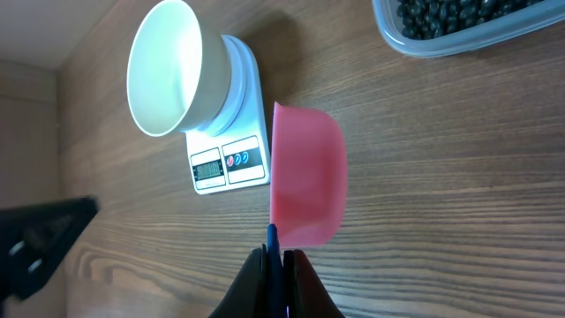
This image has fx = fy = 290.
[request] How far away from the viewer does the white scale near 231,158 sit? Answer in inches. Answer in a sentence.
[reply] From where the picture was taken, the white scale near 231,158 is about 15.4 inches away.
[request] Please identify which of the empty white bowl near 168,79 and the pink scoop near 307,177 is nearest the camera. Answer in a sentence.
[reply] When the empty white bowl near 168,79 and the pink scoop near 307,177 are compared by distance to the camera, the closer is the pink scoop.
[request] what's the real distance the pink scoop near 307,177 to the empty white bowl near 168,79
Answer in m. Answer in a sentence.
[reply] distance from the pink scoop near 307,177 to the empty white bowl near 168,79 is roughly 0.379 metres
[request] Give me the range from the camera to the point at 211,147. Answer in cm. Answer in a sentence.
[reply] Relative to the camera, the point at 211,147 sits at a depth of 41.4 centimetres.
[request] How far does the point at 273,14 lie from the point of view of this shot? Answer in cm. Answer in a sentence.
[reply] The distance from the camera to the point at 273,14 is 37.7 centimetres.
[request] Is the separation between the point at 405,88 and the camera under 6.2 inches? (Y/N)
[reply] N
